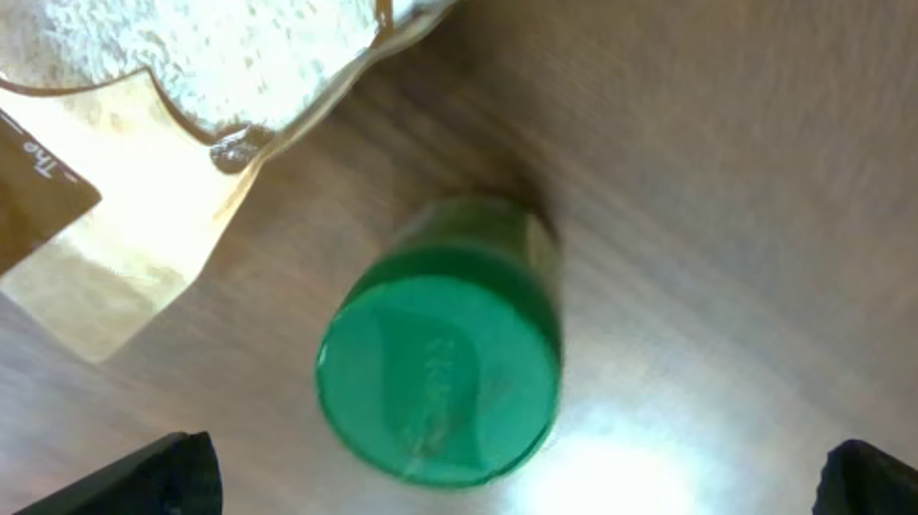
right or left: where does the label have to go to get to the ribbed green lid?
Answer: Right
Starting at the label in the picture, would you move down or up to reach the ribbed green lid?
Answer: Down
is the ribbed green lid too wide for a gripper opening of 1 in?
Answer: Yep
